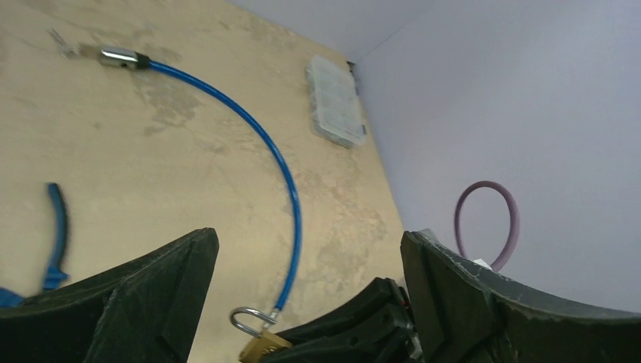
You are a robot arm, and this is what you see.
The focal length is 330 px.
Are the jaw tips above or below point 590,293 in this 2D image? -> above
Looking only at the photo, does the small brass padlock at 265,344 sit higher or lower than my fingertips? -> lower
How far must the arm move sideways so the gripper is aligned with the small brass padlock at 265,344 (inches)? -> left 1.6
